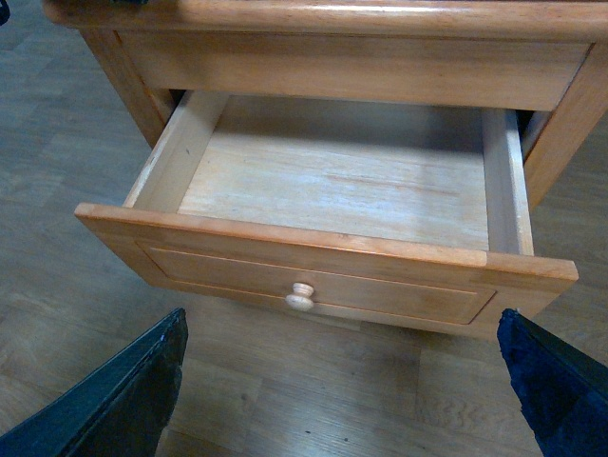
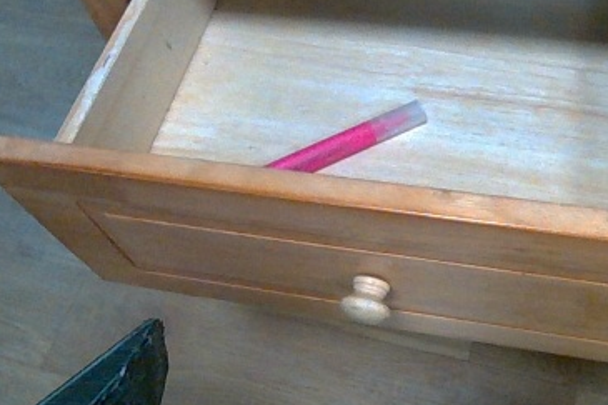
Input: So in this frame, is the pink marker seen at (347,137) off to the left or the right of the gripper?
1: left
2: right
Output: 1
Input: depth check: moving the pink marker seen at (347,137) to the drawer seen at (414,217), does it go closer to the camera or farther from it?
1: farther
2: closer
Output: 2
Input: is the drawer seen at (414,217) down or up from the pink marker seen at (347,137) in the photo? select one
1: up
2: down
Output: 2
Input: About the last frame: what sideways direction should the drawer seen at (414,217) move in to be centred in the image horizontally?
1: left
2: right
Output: 1
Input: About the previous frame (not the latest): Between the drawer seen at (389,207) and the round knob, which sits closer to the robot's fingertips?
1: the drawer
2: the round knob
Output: 2
